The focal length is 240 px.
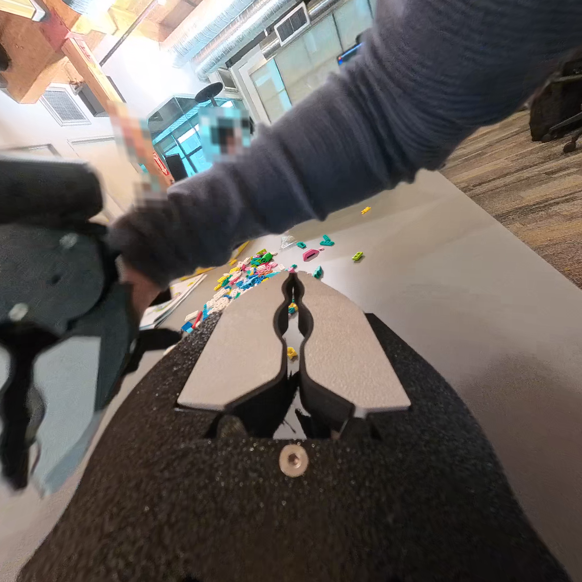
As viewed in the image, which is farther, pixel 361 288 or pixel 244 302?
pixel 361 288

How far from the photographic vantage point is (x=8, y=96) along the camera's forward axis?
3182 mm

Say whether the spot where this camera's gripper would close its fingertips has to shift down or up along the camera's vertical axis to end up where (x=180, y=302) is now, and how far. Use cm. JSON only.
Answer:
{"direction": "down", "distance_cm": 3.5}

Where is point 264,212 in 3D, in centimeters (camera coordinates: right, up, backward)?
(-2.0, 5.9, -18.5)

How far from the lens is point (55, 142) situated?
351.1 cm

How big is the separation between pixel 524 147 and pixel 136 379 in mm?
3115

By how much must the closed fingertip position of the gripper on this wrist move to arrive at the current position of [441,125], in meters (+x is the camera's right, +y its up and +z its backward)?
(0.089, 0.089, -0.001)

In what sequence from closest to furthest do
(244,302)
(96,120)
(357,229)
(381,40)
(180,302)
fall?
(244,302) < (381,40) < (357,229) < (180,302) < (96,120)

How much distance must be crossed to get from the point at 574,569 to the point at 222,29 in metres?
5.740

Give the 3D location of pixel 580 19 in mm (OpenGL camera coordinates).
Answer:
(123, 116, -104)

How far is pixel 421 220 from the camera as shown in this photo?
348 millimetres

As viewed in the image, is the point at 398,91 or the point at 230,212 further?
the point at 230,212

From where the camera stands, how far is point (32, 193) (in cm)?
9.8

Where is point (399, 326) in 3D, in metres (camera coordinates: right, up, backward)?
(0.093, -0.030, -0.209)

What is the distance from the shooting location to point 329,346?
0.081 metres

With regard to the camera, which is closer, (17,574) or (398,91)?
(398,91)

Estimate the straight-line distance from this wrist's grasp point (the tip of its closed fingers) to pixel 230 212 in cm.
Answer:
7.4

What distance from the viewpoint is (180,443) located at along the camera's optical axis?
5.6cm

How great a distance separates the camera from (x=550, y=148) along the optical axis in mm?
1856

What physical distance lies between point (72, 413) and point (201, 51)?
6403mm

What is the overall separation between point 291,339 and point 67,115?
556.7 centimetres

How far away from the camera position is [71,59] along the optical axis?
2804mm

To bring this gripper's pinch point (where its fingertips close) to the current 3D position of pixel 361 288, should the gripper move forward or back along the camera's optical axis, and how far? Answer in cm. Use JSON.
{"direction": "forward", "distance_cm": 13.4}

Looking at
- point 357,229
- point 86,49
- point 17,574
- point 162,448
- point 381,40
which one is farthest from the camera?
point 86,49

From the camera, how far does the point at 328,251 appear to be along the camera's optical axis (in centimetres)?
40.3

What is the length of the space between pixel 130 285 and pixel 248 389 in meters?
0.108

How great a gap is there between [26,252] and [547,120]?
10.129ft
